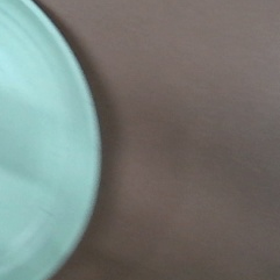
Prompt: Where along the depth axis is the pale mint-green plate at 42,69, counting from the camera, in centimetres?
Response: About 22.0 centimetres

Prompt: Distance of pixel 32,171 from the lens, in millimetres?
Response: About 238 millimetres

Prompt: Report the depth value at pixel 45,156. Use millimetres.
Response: About 235 millimetres

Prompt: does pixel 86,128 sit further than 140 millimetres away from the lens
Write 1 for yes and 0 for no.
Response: 1

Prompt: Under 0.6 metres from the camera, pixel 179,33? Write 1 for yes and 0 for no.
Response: 1

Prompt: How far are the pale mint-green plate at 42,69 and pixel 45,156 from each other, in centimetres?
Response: About 4.6 centimetres

